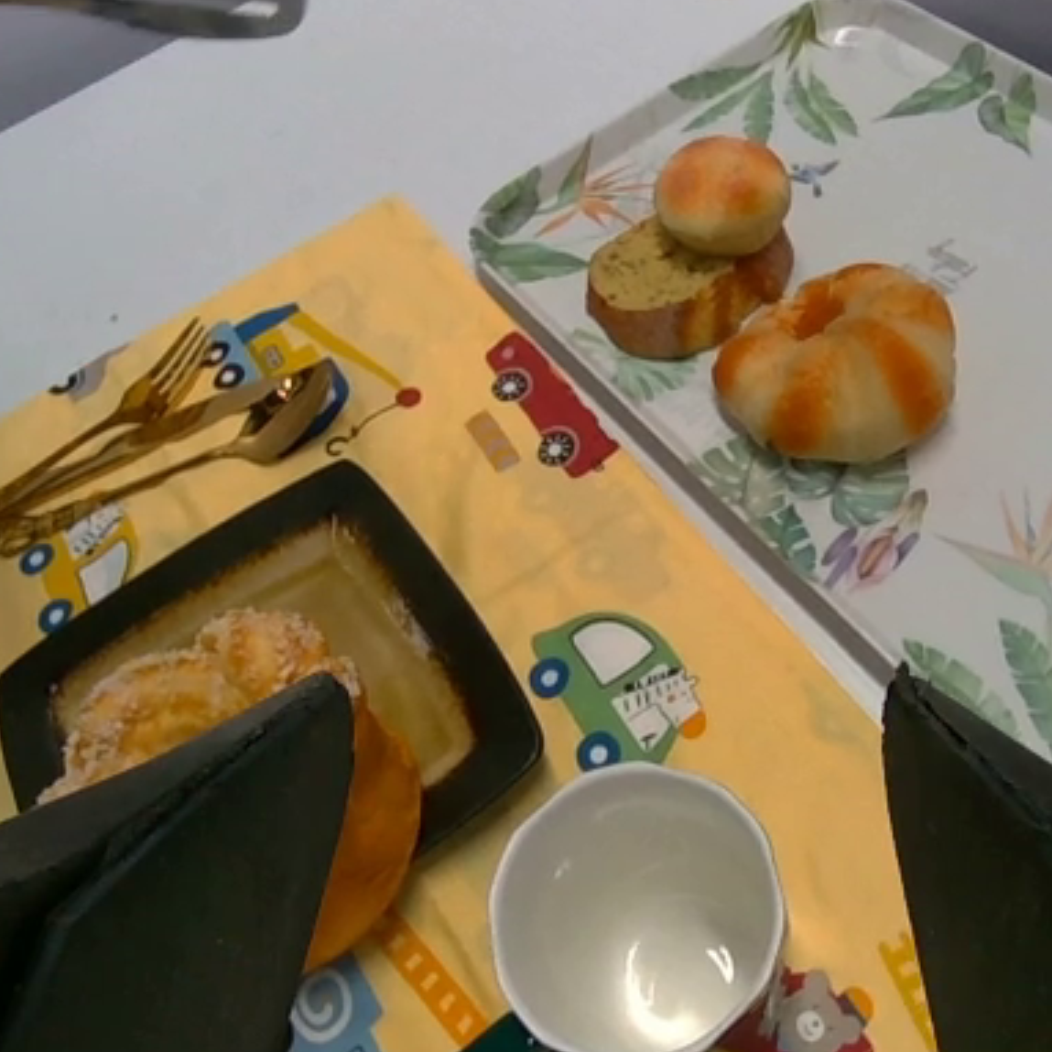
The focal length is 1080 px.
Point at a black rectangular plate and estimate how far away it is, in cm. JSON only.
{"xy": [341, 495], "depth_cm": 50.2}
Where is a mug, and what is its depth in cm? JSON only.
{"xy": [641, 921], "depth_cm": 33.3}
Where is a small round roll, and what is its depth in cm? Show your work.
Position in the image: (726, 182)
Edges: (655, 197), (789, 197)
Size in the image = 789 − 655 = 134 px
True size ≈ 6.5 cm
Distance from the camera = focal length × true size / size in the image = 1080 × 6.5 / 134 = 52.4 cm
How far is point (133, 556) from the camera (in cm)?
53.0
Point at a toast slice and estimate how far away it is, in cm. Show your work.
Position in the image: (666, 298)
Edges: (590, 281), (776, 302)
Size in the image = √((776 − 590)² + (302 − 281)²) = 187 px
True size ≈ 9.3 cm
Distance from the camera = focal length × true size / size in the image = 1080 × 9.3 / 187 = 53.7 cm
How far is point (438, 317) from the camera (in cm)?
58.3
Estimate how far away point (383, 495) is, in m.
0.494
